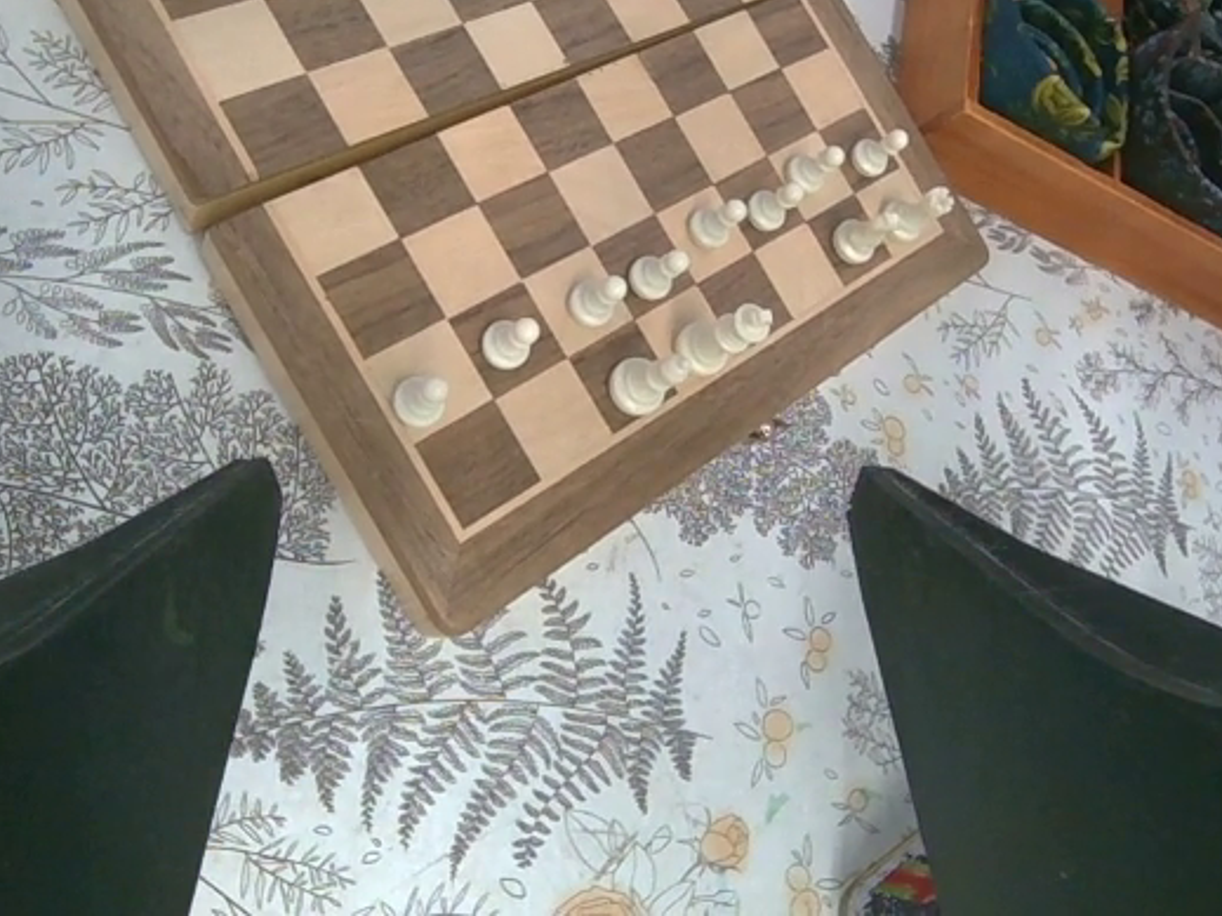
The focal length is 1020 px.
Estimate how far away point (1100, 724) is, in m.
0.08
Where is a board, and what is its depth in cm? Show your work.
Location: (436, 243)
Opposite edges: (508, 106), (710, 455)
Span in the image = √((710 - 508)² + (455 - 106)²) = 403 px
Real span ≈ 14.1 cm
Distance = focal length × real span / span in the image = 1020 × 14.1 / 403 = 35.7 cm
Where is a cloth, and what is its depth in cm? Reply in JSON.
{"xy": [1053, 43], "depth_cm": 45.6}
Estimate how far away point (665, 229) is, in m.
0.37
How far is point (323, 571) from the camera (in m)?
0.31
